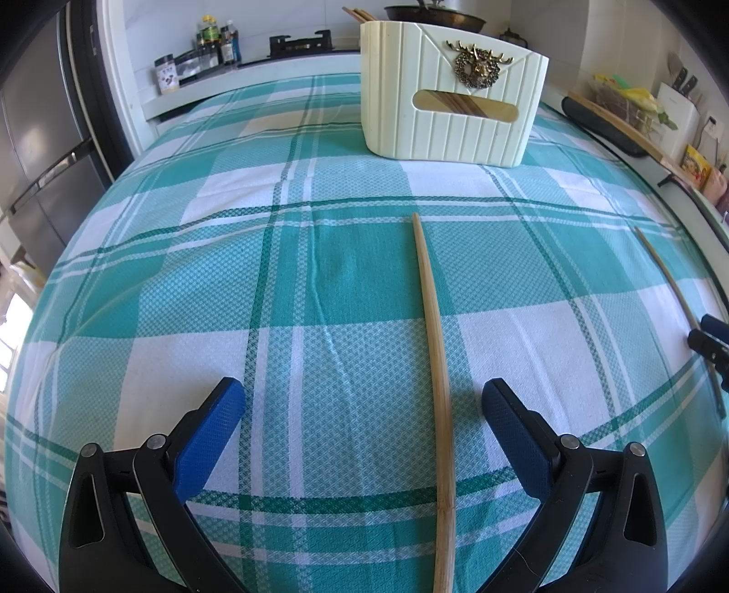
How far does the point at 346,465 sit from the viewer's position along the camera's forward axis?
3.65 inches

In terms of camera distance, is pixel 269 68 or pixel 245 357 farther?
pixel 269 68

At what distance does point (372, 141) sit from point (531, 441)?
0.798ft

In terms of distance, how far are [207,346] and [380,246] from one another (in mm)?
108

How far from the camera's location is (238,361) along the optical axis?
0.117 meters

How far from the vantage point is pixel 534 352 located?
0.118 m

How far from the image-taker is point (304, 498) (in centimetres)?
8.4

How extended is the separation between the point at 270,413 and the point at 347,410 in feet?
0.104

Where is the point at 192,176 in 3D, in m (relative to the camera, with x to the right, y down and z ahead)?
(-0.167, -0.124, 0.222)

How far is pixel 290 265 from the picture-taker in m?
0.149

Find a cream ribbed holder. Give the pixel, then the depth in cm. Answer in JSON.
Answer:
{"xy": [450, 91], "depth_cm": 16.7}

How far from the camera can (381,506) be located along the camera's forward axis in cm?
8.3

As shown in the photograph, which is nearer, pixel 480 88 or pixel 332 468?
pixel 332 468

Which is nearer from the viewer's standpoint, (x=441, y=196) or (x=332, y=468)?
(x=332, y=468)

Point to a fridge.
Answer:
(41, 151)

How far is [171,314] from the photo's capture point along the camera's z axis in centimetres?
13.0

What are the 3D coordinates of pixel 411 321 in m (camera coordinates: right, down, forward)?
(0.023, 0.009, 0.130)

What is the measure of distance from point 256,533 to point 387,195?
207 millimetres

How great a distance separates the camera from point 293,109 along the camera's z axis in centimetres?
32.6
